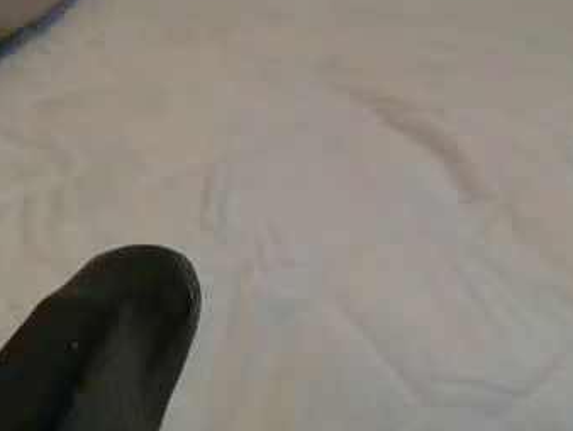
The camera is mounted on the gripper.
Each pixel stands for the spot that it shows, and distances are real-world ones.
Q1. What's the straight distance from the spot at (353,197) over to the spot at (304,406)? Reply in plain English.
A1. The vector from the spot at (353,197) to the spot at (304,406) has a length of 155 millimeters.

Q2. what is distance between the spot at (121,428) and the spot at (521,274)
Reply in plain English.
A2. The estimated distance from the spot at (521,274) to the spot at (121,428) is 339 millimeters.

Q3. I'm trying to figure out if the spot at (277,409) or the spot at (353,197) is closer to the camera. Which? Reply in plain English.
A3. Of the two, the spot at (277,409) and the spot at (353,197), the one nearest the camera is the spot at (277,409).

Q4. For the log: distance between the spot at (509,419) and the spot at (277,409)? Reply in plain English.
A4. Measured point to point, the spot at (509,419) and the spot at (277,409) are 109 millimeters apart.

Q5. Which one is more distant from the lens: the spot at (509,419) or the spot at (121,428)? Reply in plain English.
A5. Of the spot at (509,419) and the spot at (121,428), the one farther from the camera is the spot at (509,419).

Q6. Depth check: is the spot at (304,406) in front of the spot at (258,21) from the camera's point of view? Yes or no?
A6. Yes.

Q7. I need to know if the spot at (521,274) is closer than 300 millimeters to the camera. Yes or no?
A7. No.

